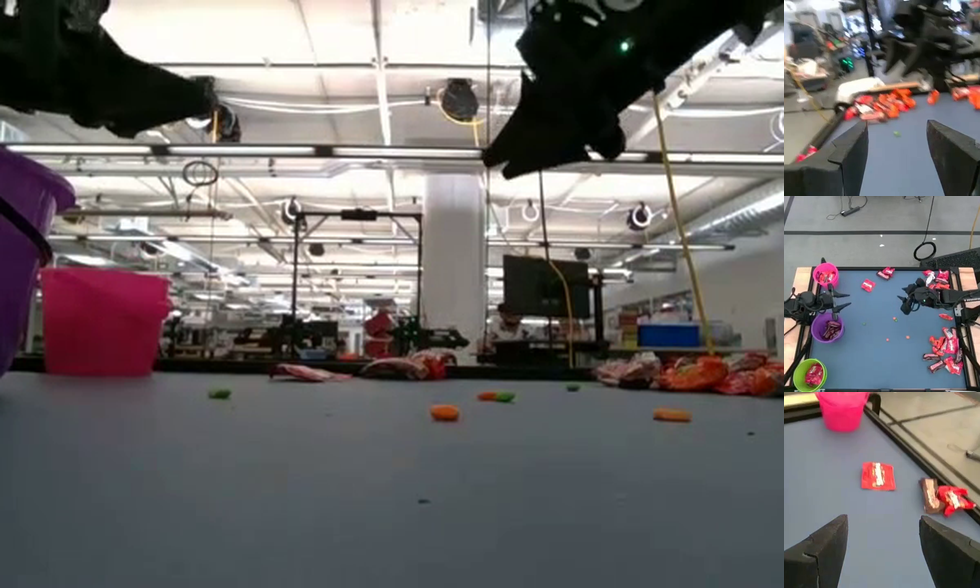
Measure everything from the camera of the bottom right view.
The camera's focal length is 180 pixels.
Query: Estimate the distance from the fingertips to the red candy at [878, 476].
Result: 296 mm.
